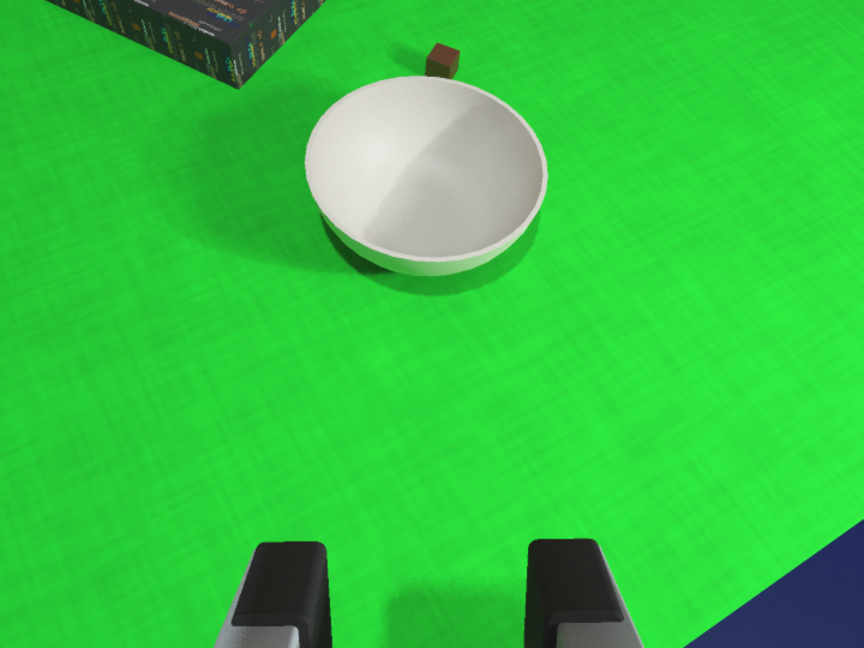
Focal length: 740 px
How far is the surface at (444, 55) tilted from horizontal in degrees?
1

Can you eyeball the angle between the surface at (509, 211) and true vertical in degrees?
37

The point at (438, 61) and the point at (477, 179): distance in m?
0.107

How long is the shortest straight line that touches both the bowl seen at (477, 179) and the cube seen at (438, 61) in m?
0.064

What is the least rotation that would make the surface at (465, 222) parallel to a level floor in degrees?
6

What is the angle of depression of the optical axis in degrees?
60

